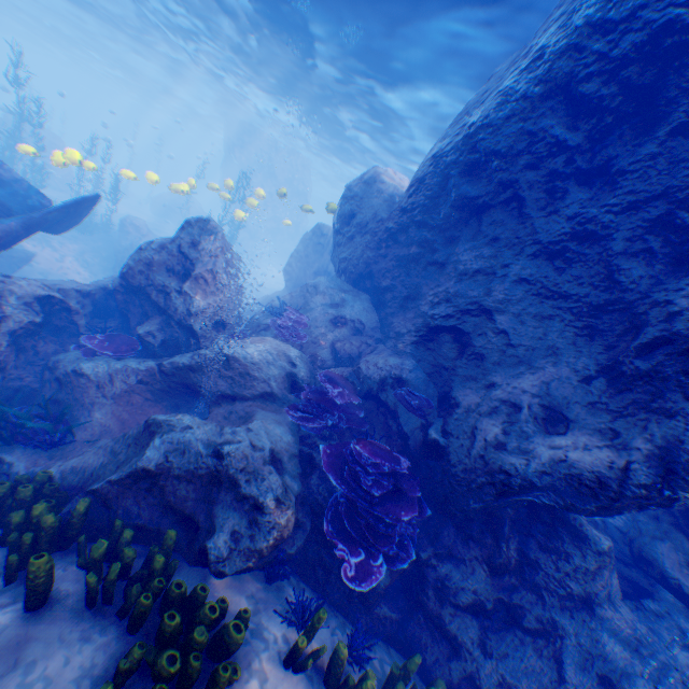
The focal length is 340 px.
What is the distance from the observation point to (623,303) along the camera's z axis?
5195 millimetres

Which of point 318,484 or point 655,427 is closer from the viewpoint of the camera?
point 655,427

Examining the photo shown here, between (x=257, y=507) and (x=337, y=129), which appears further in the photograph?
(x=337, y=129)

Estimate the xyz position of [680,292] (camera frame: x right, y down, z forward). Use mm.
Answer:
(4490, -697, 4598)

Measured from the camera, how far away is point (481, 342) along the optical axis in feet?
21.6

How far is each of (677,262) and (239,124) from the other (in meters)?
40.0

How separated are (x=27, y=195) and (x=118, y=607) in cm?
1097

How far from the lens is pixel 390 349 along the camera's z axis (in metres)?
8.51

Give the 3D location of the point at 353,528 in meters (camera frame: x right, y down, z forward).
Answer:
(0.14, 2.78, 5.22)

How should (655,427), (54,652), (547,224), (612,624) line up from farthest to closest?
(547,224) → (612,624) → (655,427) → (54,652)

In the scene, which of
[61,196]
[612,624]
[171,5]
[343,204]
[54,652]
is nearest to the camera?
[54,652]

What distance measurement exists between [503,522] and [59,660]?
5.65 metres

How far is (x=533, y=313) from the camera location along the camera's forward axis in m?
6.11

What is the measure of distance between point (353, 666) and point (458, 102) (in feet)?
57.1

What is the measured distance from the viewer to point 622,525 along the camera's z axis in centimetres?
639

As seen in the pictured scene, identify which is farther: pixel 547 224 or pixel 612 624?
pixel 547 224

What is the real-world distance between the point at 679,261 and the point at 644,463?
3033 millimetres

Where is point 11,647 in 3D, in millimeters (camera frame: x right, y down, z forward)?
(-3013, 2740, 3115)

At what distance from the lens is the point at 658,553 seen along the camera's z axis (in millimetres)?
5324

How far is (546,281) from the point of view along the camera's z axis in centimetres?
608

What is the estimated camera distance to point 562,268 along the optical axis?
5.96 m

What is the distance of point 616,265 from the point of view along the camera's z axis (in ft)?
17.5

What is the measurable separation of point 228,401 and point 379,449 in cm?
332
